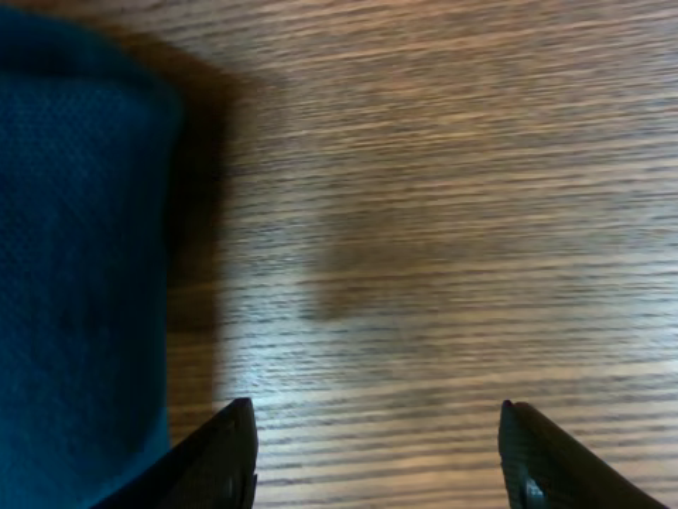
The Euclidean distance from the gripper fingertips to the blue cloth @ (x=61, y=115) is 8.3 centimeters.
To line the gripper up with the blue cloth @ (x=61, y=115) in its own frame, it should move 5.6 centimeters to the left and 6.0 centimeters up.
